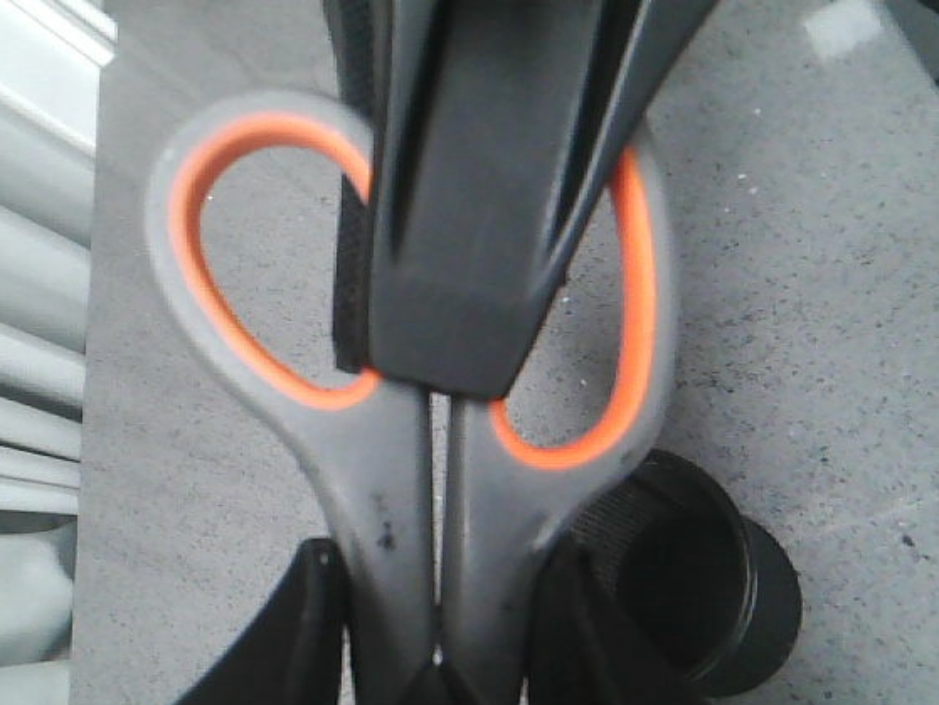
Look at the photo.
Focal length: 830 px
The scissors at pixel (411, 507) stays where it is. Does the handles at pixel (631, 303) need to be moved left or right to reach it?
=> left
vertically in the picture, does the handles at pixel (631, 303) go down or up to reach the scissors at pixel (411, 507)?
=> down
